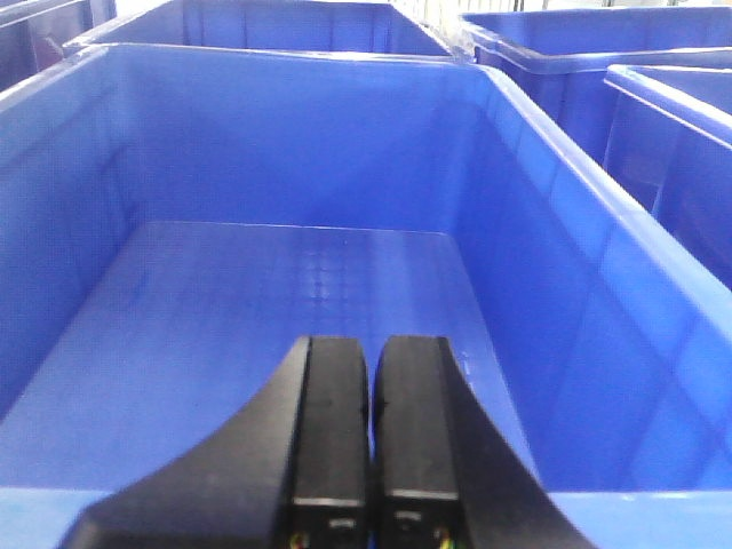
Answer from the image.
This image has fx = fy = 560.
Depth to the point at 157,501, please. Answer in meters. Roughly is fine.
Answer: 0.06 meters
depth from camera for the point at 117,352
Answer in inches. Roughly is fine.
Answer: 15 inches
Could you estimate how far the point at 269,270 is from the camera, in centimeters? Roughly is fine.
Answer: 47 centimeters
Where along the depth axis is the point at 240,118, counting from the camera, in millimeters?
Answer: 482 millimeters
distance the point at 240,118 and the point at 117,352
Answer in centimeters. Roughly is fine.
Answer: 22 centimeters
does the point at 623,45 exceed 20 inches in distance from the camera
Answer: yes
